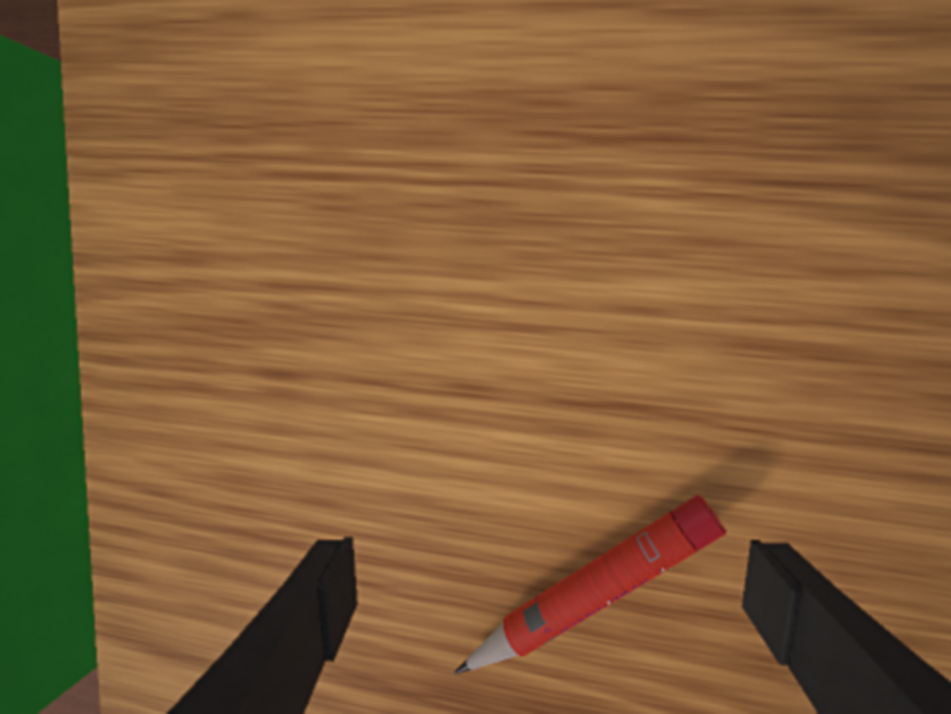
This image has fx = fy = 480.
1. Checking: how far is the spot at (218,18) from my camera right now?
It's about 8.5 inches away.
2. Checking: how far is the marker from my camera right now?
It's about 8.1 inches away.
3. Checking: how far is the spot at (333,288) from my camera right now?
It's about 8.9 inches away.
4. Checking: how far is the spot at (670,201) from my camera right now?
It's about 7.7 inches away.
